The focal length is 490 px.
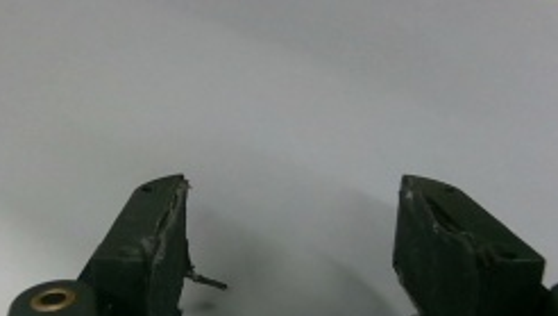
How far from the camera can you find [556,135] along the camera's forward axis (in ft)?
0.485

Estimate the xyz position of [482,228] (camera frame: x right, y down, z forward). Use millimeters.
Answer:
(31, 11, 76)

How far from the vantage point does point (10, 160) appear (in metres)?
0.136

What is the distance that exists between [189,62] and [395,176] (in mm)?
76

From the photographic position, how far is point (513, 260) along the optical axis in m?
0.068

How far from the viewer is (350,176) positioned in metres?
0.136

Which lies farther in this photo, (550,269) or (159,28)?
(159,28)

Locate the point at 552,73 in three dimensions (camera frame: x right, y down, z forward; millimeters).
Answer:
(87, -27, 164)

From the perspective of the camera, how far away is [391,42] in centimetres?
17.1

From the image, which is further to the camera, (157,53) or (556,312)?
(157,53)

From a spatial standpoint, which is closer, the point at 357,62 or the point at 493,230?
the point at 493,230

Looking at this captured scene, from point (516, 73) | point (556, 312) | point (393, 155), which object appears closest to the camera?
point (556, 312)

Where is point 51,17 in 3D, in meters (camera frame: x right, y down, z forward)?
(-0.083, -0.051, 0.176)

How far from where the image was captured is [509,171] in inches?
5.48

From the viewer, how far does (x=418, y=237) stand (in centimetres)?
8.7

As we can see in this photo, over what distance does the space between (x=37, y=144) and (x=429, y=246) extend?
113 millimetres

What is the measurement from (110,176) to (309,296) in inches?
2.49

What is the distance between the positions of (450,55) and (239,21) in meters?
0.072

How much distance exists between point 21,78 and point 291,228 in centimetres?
10.2

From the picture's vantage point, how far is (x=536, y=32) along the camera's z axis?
0.578 ft

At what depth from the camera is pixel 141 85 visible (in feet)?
0.510

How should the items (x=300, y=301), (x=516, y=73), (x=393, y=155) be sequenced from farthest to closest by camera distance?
(x=516, y=73)
(x=393, y=155)
(x=300, y=301)

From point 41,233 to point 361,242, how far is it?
8.1 cm
